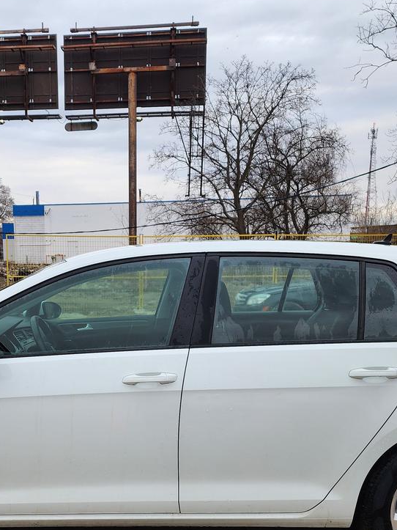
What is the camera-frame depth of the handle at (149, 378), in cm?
250.1
